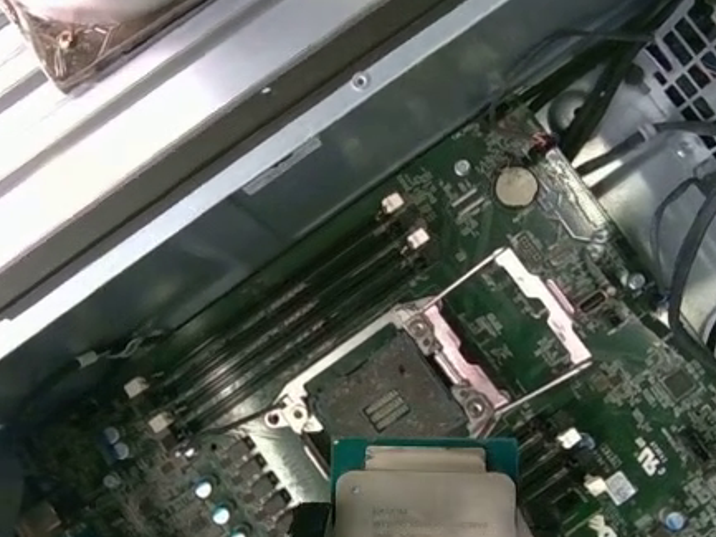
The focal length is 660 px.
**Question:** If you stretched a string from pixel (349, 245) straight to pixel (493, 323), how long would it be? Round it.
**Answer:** about 0.08 m

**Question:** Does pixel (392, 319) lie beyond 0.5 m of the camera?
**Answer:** no

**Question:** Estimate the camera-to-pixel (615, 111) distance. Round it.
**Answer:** about 0.34 m

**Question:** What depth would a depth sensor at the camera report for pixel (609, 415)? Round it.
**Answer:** about 0.31 m

